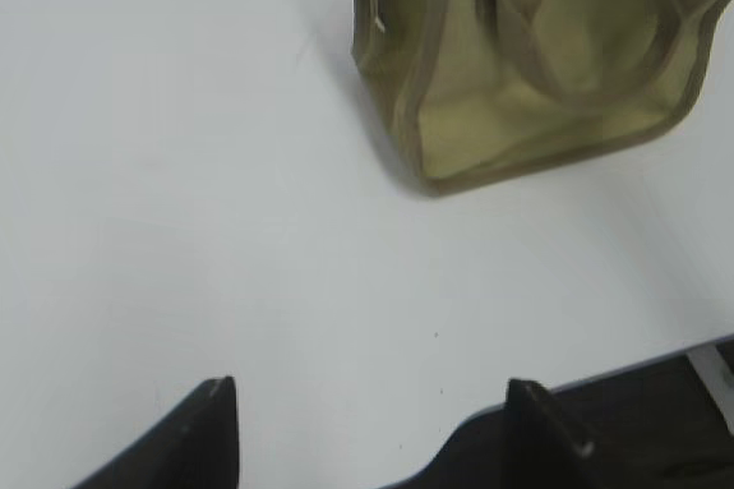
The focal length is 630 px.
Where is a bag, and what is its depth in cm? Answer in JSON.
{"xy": [549, 87], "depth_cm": 39.9}
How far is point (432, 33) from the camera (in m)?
0.349
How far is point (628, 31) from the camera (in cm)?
40.4
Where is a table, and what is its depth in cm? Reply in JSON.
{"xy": [377, 419], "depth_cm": 36.9}
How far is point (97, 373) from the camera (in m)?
0.373
